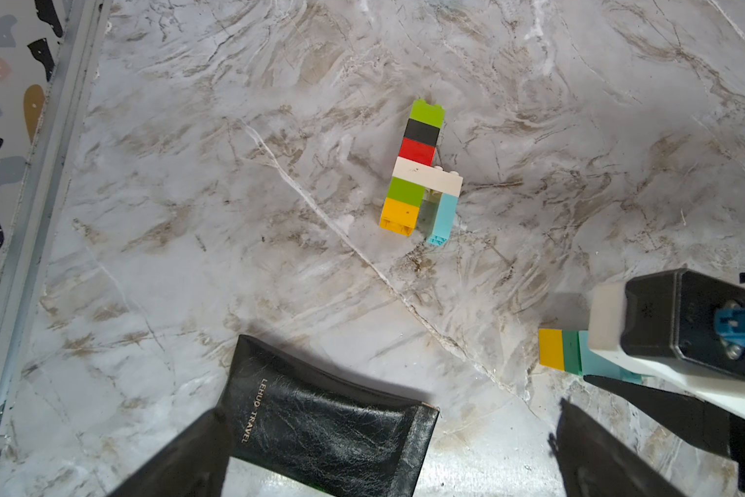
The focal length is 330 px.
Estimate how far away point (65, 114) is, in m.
0.342
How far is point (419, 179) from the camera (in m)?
0.306
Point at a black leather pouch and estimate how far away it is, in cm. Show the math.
Position in the image: (334, 434)
Opposite edges: (225, 390), (421, 466)
Apparent span = √((421 - 225)² + (466 - 390)²) = 210 px
True span ≈ 17.2 cm
Depth = focal length × true span / apparent span = 330 × 17.2 / 210 = 27.0 cm
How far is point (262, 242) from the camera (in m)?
0.313
